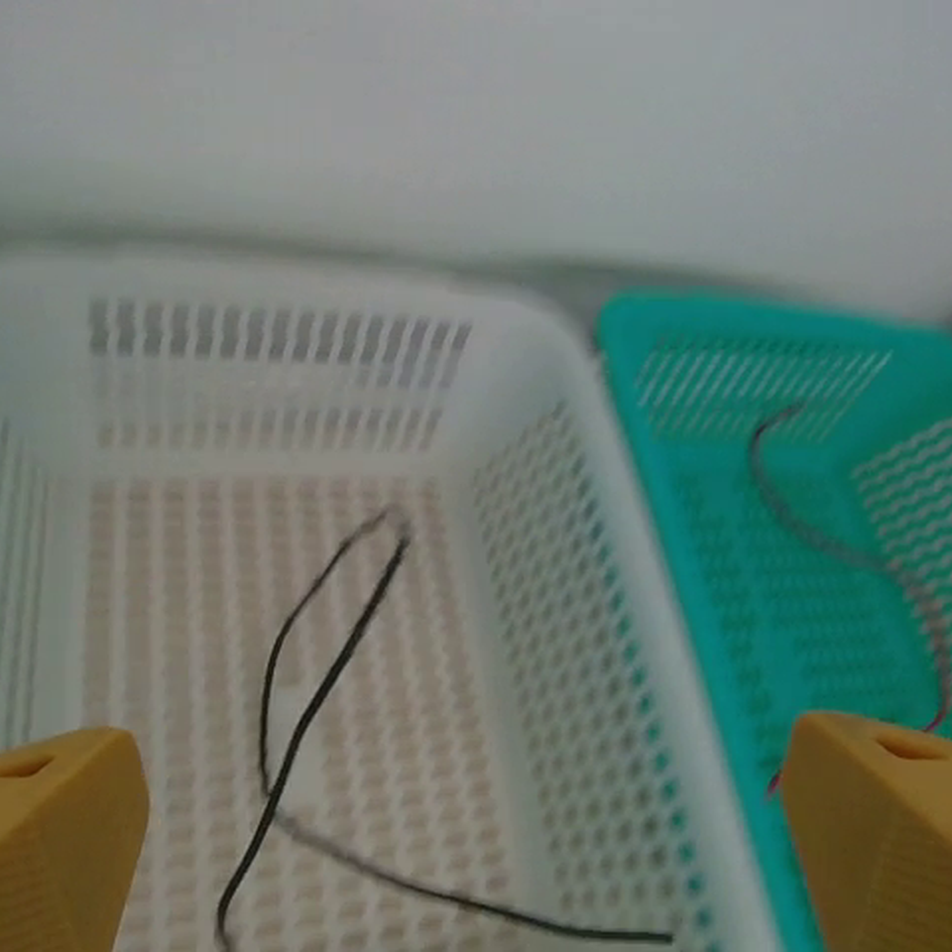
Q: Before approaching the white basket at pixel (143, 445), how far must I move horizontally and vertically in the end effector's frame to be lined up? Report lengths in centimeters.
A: Left 14.6 cm / down 7.5 cm
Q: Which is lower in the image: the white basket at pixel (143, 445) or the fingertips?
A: The fingertips
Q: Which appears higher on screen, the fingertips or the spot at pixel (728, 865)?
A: The fingertips
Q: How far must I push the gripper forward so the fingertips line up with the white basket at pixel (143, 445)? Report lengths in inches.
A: 10.2 in
